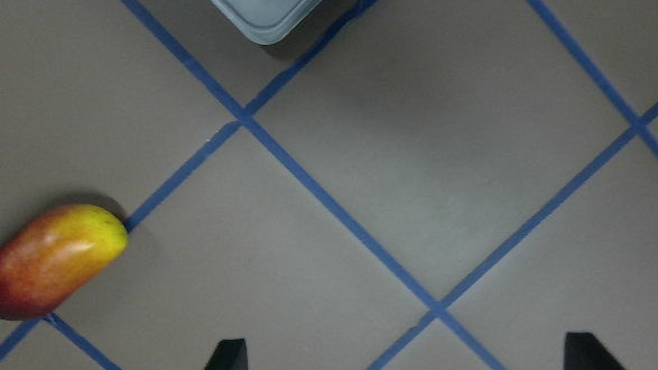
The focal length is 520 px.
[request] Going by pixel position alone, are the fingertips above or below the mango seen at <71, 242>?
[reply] below
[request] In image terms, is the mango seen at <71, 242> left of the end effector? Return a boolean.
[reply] true
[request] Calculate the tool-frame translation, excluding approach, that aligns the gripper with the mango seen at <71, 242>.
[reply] left by 23.0 cm / down by 2.8 cm
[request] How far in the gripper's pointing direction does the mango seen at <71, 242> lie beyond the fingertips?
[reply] 22.1 cm
